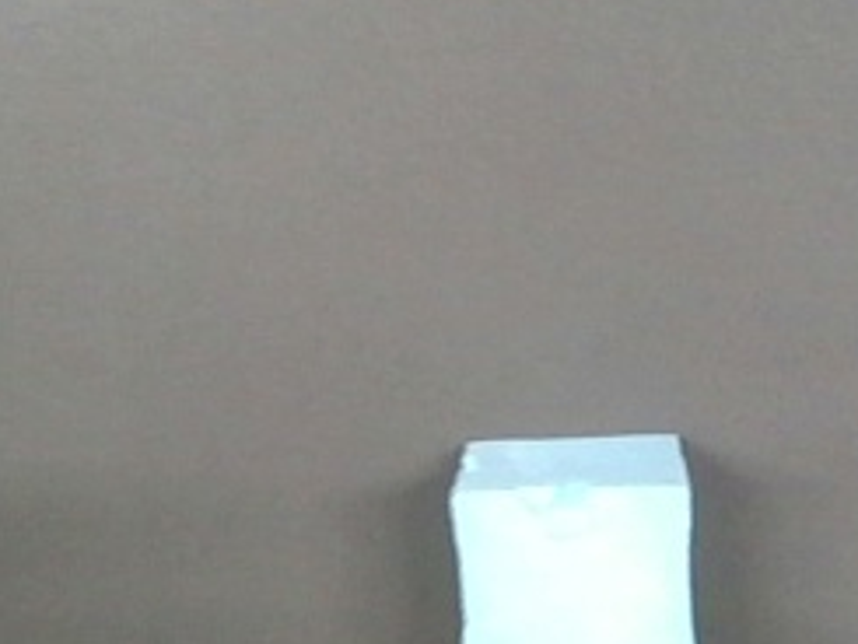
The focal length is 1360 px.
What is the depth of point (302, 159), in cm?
38.4
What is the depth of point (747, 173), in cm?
38.1
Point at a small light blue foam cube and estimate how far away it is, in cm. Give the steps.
Pixel: (572, 530)
Endpoints: (462, 577), (686, 567)
Apparent size = √((686 − 462)² + (577 − 567)²) = 224 px
Actual size ≈ 5.6 cm
Distance = focal length × actual size ÷ apparent size = 1360 × 5.6 ÷ 224 = 34.0 cm
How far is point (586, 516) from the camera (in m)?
0.339
